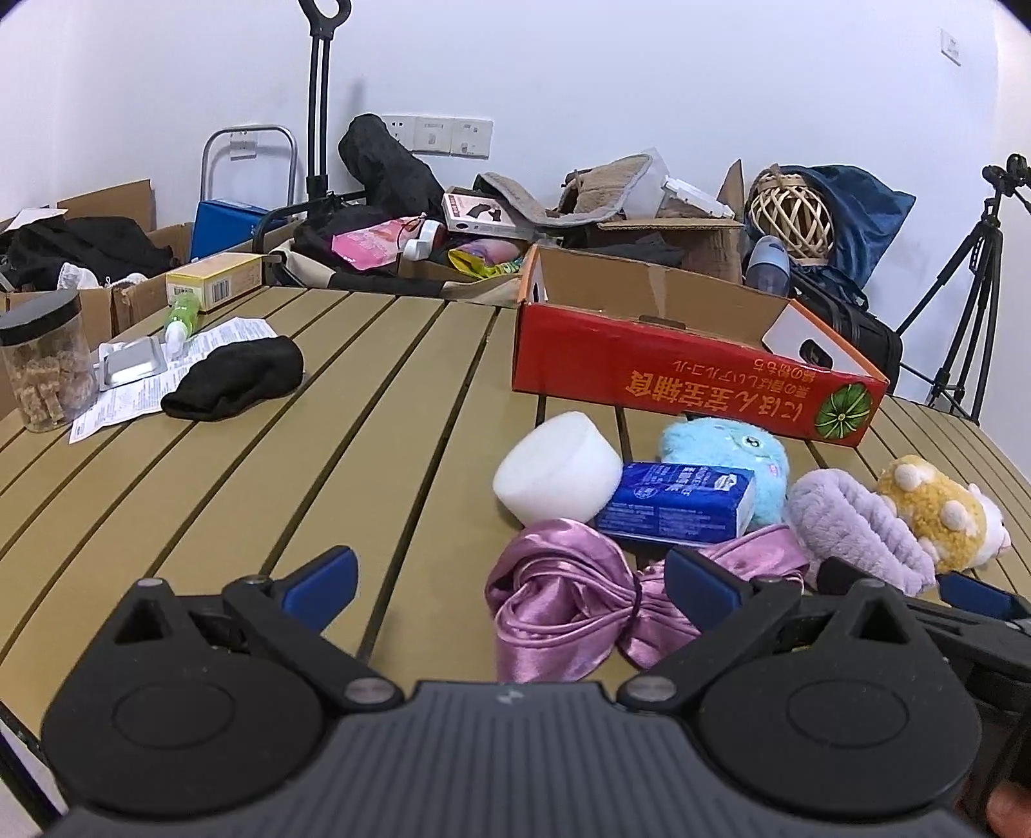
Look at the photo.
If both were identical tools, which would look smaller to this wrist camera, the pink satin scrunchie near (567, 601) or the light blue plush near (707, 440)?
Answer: The light blue plush
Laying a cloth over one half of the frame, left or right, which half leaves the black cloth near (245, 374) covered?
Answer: Left
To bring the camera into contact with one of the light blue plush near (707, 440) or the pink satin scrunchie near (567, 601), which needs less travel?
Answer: The pink satin scrunchie
